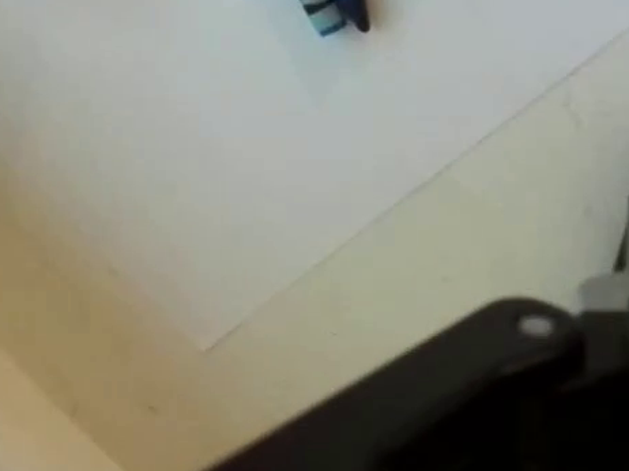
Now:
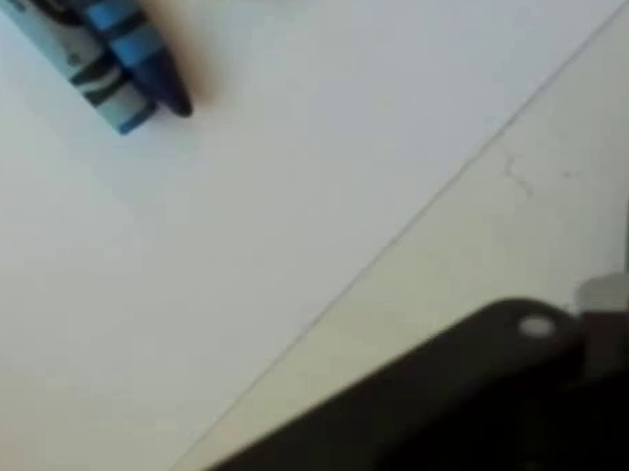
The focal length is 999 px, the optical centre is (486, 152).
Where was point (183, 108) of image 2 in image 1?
[363, 26]
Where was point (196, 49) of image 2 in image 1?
out of view
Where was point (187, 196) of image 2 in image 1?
[351, 88]
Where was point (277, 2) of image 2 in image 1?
out of view
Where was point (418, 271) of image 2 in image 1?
[494, 166]
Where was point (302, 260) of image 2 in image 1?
[418, 145]
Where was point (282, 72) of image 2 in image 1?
[432, 14]
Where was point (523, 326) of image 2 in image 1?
on the gripper
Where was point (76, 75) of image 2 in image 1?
out of view
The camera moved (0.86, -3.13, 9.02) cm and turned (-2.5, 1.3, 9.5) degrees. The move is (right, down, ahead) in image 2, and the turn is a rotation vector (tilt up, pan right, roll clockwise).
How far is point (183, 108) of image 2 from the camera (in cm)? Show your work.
Same point in image 1: (363, 26)
Lens distortion: small
Corrected for the turn = (363, 26) rotated by (2.5, -1.3, -9.5) degrees = (316, 5)
Parallax in x = 316 − 183 = 133 px
Pixels from centre = 316 − 486 = -170 px
Depth = (focal length × move right − pixels from centre × move ahead) ÷ parallax = (999 × 0.86 − (-170) × 9.02) ÷ 133 = (859.14 − (-1533.4)) ÷ 133 = 2392.54 ÷ 133 = 18.0 cm
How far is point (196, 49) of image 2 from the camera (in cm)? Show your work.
Same point in image 1: out of view, so can't triangulate
Depth by eye ≈ 17.5 cm
